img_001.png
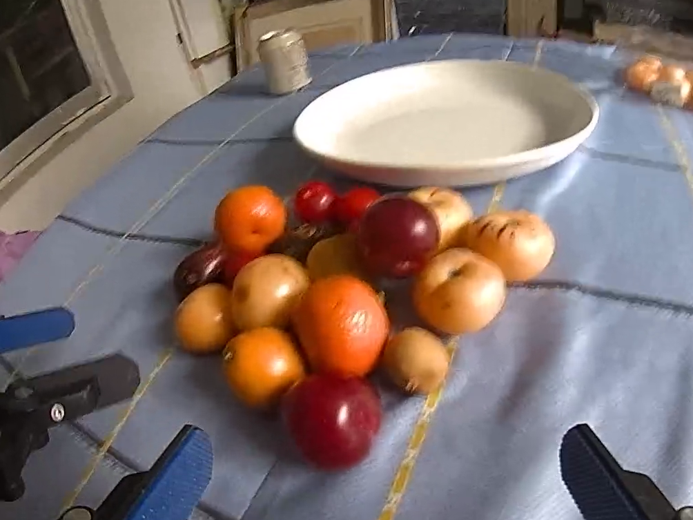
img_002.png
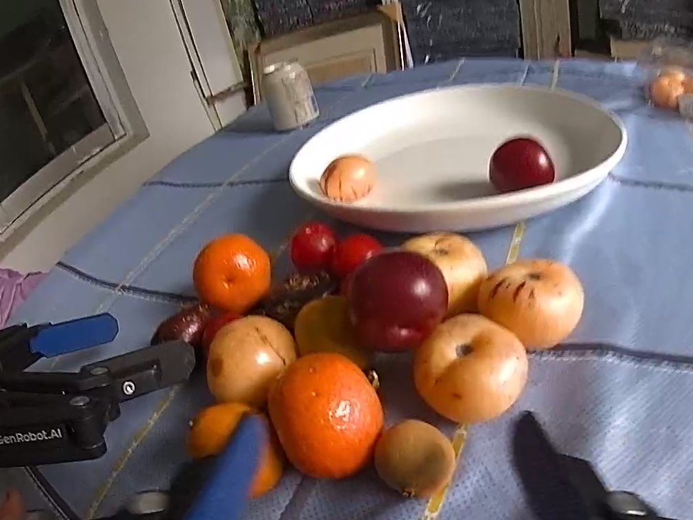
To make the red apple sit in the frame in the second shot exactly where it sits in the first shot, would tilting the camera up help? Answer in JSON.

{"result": "yes"}

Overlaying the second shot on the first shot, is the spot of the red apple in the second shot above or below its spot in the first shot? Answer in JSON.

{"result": "above"}

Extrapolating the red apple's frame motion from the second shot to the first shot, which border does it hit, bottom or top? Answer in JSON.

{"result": "bottom"}

